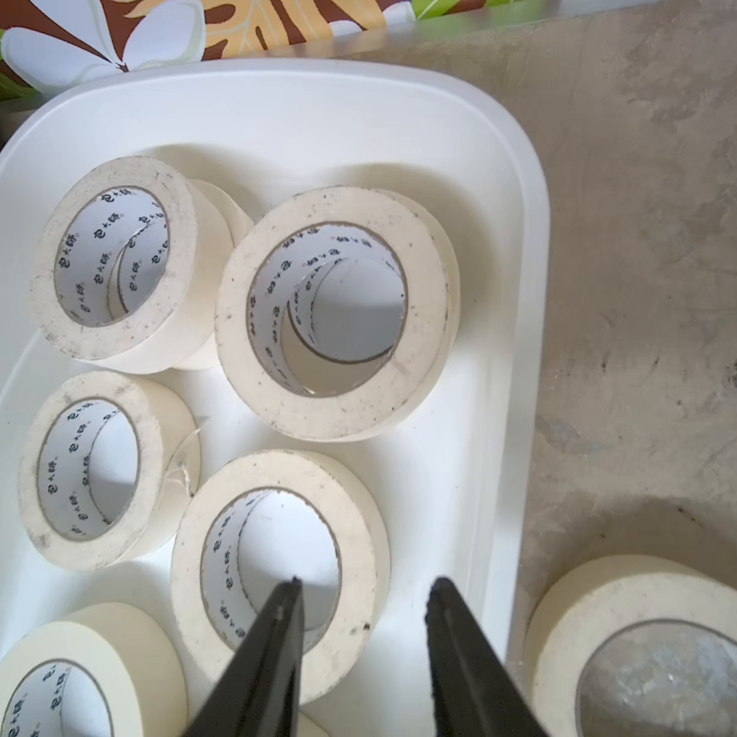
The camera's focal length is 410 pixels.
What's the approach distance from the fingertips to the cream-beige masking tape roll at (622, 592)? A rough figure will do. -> 57 millimeters
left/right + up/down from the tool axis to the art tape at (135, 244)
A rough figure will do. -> left: 157 millimeters, up: 31 millimeters
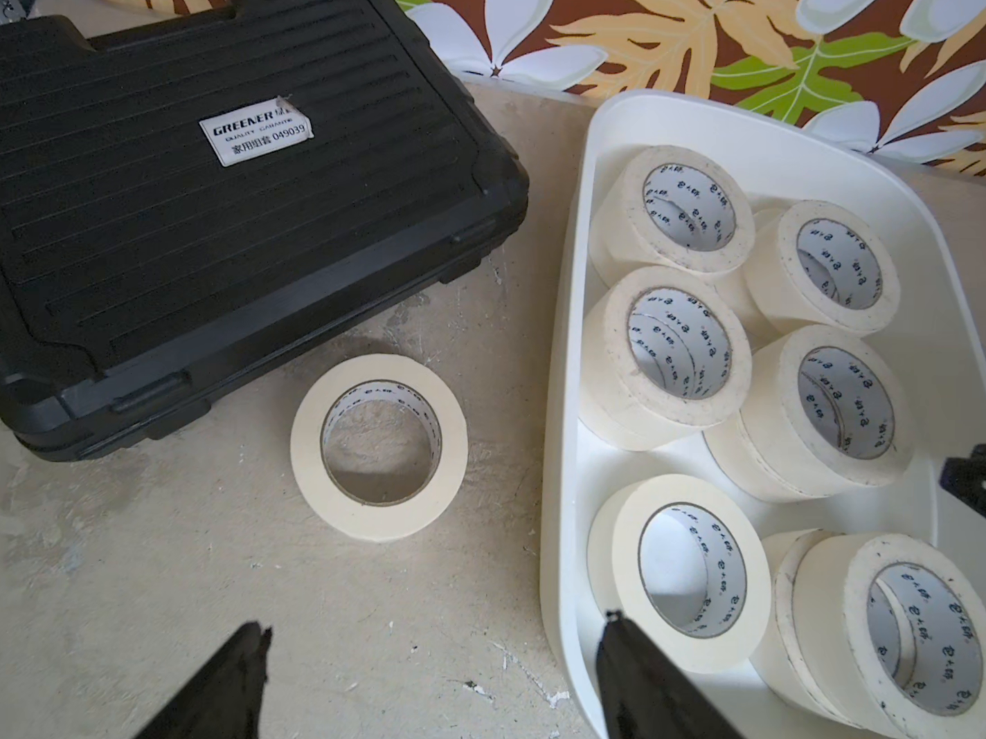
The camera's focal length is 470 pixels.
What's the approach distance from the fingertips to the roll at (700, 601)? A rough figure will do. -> 175 millimeters
